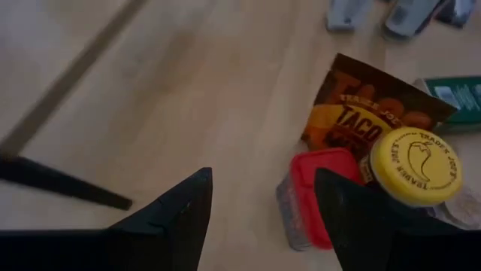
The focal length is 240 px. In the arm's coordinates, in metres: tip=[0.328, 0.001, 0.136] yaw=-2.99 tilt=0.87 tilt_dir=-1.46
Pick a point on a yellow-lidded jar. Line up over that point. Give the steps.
Yellow-lidded jar: at (415, 165)
Where the gripper would land: (247, 231)
Offset right in the image ≈ 0.095 m
Offset up in the image ≈ 0.019 m
Image right, in the arm's axes = (cos(yaw), sin(yaw)) = (cos(-2.99), sin(-2.99)) = (-0.989, -0.151)
Image up, in the arm's axes = (-sin(yaw), cos(yaw)) = (0.151, -0.989)
Move = offset right × image right + offset up × image up = 0.095 × (-0.989, -0.151) + 0.019 × (0.151, -0.989) = (-0.091, -0.033) m
New position = tip + move = (0.328, 0.001) + (-0.091, -0.033) = (0.237, -0.032) m
Distance to move = √((-0.091)² + (-0.033)²) = 0.097 m
Lined up before the move (within 0.02 m)? 0.097 ≥ 0.02, so no
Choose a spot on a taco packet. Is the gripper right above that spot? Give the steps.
Taco packet: at (359, 114)
Where the gripper would land: (247, 231)
Offset right in the image ≈ 0.083 m
Offset up in the image ≈ 0.071 m
Image right, in the arm's axes = (cos(yaw), sin(yaw)) = (cos(-2.99), sin(-2.99)) = (-0.989, -0.151)
Image up, in the arm's axes = (-sin(yaw), cos(yaw)) = (0.151, -0.989)
Move = offset right × image right + offset up × image up = 0.083 × (-0.989, -0.151) + 0.071 × (0.151, -0.989) = (-0.071, -0.083) m
New position = tip + move = (0.328, 0.001) + (-0.071, -0.083) = (0.257, -0.082) m
Distance to move = √((-0.071)² + (-0.083)²) = 0.109 m
Lined up (within 0.02 m)? 0.109 ≥ 0.02, so no
